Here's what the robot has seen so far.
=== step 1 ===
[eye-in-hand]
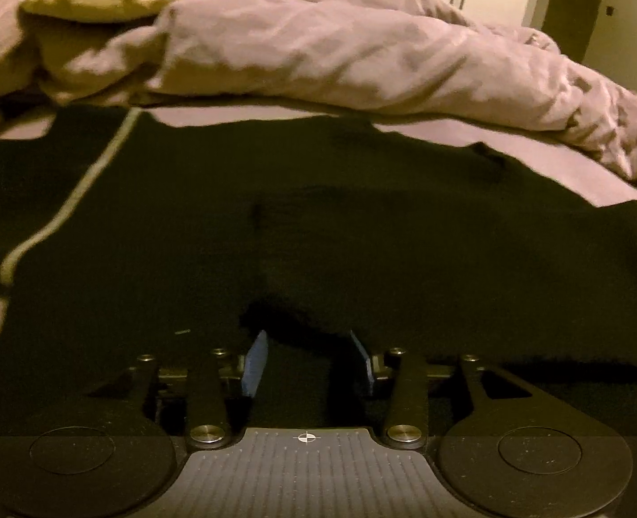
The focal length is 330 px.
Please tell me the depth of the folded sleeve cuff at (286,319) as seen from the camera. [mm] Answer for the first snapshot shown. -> 152 mm
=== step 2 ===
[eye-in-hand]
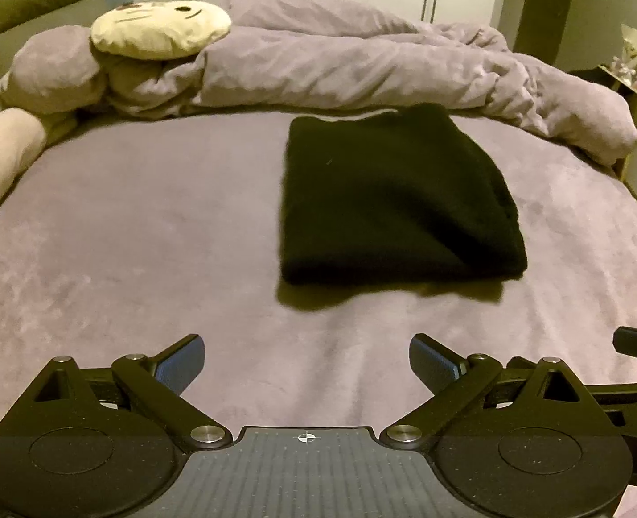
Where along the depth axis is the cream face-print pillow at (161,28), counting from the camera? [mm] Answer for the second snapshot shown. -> 472 mm
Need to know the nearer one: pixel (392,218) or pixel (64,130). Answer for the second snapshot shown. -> pixel (392,218)
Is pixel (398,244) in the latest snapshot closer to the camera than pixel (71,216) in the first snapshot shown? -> no
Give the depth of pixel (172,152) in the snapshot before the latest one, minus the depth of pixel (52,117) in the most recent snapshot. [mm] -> -244 mm
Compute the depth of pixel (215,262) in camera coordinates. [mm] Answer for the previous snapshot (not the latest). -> 180 mm
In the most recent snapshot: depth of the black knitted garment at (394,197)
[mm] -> 321 mm
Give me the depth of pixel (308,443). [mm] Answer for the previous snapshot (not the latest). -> 61 mm
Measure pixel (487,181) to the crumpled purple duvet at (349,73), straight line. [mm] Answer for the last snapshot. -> 385 mm
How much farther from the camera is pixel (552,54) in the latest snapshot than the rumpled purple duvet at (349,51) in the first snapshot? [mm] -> 1839 mm
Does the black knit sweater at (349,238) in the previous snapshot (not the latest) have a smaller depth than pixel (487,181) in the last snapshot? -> yes
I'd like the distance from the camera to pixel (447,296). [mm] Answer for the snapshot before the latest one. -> 172 mm
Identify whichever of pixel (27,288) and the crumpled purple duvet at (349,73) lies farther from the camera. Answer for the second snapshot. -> the crumpled purple duvet at (349,73)
